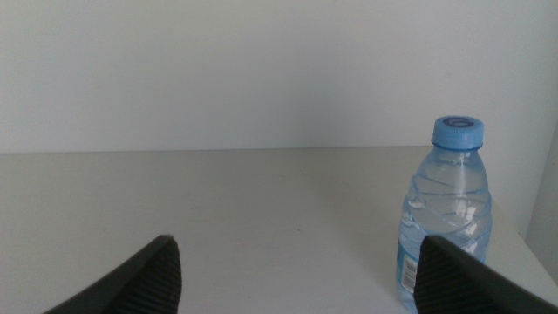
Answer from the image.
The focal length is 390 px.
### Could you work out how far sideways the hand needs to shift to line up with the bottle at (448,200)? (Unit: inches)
About 4.3 in to the right.

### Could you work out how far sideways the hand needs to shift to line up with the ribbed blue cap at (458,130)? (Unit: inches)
About 4.2 in to the right.

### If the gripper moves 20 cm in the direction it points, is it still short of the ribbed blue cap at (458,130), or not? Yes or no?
No

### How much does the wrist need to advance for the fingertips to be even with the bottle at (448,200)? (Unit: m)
Still 0.142 m.

